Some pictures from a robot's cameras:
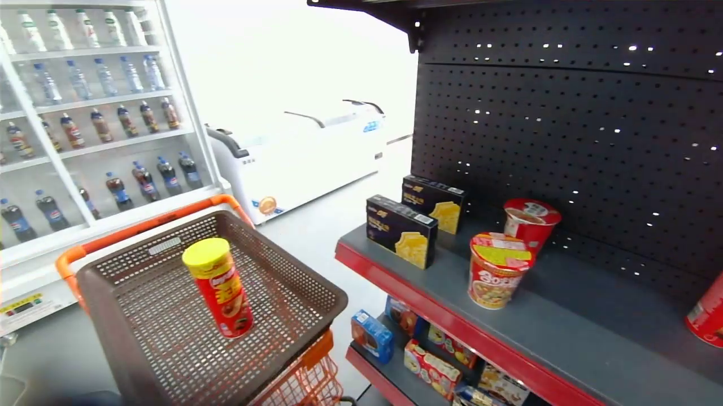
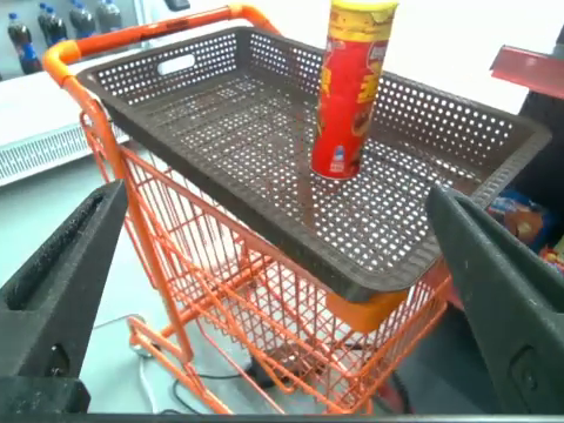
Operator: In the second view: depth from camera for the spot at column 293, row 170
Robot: about 19.6 inches
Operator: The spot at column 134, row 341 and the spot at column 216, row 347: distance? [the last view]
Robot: about 9.6 inches
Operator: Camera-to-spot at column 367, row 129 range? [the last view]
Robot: about 17.9 inches
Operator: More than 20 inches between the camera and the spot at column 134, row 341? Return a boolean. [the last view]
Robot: true
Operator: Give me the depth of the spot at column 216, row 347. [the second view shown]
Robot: about 38.5 inches
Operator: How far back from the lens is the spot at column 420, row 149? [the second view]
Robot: about 21.3 inches
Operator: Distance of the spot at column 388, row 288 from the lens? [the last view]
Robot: about 10.3 inches
